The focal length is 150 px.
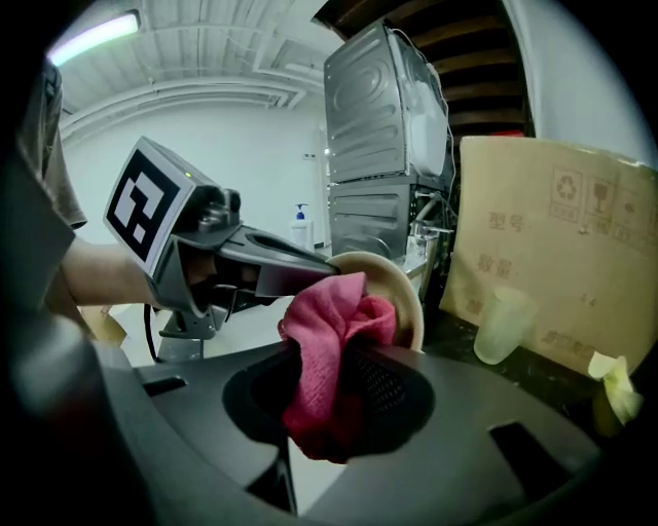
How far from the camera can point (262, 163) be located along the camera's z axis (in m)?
1.787

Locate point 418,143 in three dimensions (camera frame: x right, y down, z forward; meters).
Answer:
(0.324, -0.422, 0.437)

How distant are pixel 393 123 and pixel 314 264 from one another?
65.9 centimetres

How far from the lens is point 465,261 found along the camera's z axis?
0.227m

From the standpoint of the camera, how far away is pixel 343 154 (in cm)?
69.0

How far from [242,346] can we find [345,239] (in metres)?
0.727

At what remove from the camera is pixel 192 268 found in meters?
0.086

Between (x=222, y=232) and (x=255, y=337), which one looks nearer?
(x=222, y=232)

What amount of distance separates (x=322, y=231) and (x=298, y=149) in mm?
1337

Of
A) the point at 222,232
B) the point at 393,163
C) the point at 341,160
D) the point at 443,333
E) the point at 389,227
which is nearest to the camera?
the point at 222,232

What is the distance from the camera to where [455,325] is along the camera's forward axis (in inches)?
8.91

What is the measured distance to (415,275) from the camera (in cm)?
20.9

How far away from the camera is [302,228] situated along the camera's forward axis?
1.746 feet

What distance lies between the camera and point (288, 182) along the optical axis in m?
2.050

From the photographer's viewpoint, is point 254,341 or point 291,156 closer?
point 254,341

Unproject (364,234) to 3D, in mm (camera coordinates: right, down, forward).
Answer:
(169, -121, 736)

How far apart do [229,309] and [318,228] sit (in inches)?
97.16
